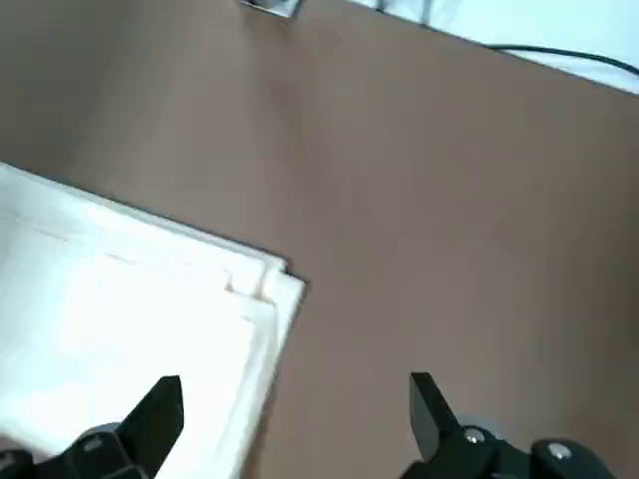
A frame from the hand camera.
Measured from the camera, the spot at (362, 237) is 37.6 cm away.
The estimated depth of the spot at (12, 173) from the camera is 41.9 cm.
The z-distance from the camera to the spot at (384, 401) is 36.4 cm.
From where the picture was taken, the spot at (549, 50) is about 36.9 cm away.
